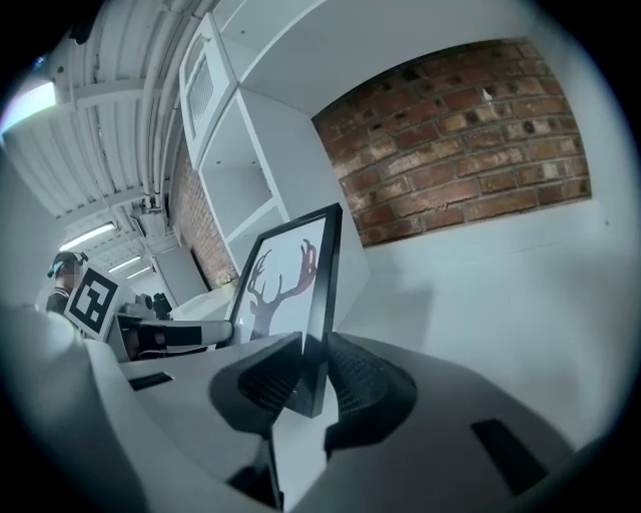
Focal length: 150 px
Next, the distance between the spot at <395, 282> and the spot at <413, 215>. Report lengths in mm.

roughly 204 millimetres

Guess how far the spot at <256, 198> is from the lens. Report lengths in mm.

roughly 482 millimetres

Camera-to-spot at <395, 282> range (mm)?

roughly 336 millimetres

